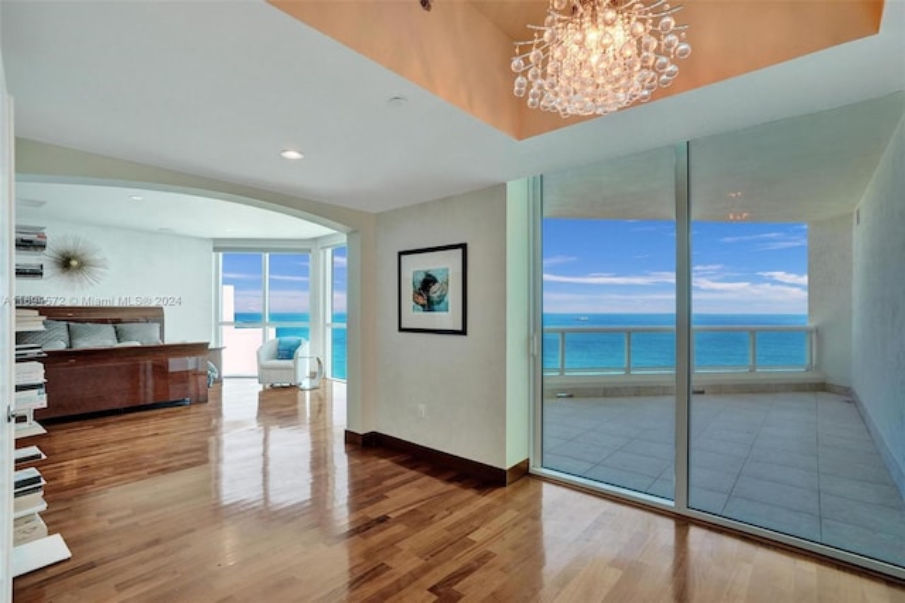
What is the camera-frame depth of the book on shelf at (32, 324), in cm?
215.0
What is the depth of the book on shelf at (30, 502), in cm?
228.9
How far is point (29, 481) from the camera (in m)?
2.287
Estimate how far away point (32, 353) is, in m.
2.295
